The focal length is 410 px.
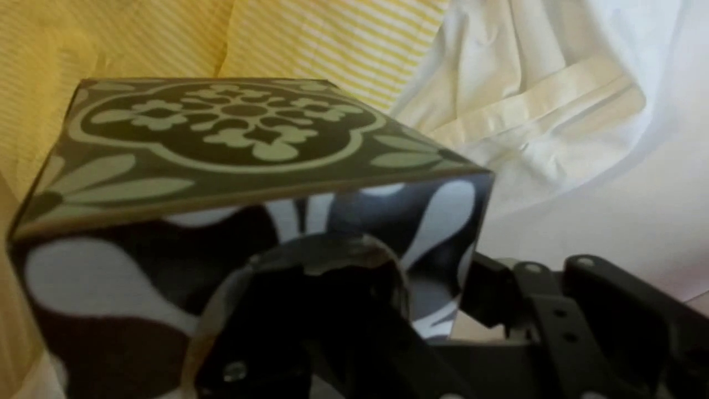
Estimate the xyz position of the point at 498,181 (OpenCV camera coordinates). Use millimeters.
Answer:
(111, -16, 318)

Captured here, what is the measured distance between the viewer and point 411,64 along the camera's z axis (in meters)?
0.295

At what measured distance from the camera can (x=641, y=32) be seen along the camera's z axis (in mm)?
241

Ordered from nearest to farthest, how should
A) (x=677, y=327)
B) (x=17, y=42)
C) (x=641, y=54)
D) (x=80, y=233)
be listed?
(x=80, y=233), (x=677, y=327), (x=641, y=54), (x=17, y=42)

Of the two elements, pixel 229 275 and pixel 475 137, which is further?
pixel 475 137

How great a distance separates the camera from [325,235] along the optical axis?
8.9cm

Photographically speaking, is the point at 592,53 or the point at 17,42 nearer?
the point at 592,53

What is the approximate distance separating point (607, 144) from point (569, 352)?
9.16 inches

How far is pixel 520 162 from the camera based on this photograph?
0.299 meters

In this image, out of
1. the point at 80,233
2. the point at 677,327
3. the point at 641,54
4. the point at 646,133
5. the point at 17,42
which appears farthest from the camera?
the point at 17,42

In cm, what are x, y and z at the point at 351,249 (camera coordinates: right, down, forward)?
(-0.1, 1.1, 9.4)

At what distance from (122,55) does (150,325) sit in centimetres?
36.4

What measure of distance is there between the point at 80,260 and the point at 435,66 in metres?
0.278

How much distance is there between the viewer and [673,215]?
0.301m

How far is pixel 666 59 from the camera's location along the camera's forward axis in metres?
0.259

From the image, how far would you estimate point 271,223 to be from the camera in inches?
3.19

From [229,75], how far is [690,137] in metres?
0.342

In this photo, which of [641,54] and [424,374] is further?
[641,54]

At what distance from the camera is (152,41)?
352mm

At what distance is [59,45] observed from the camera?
15.26 inches

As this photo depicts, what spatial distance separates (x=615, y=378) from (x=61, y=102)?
0.499 m

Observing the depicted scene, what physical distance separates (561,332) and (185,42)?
0.360m

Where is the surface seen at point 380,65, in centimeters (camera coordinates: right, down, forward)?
(1.7, -9.8, 29.5)
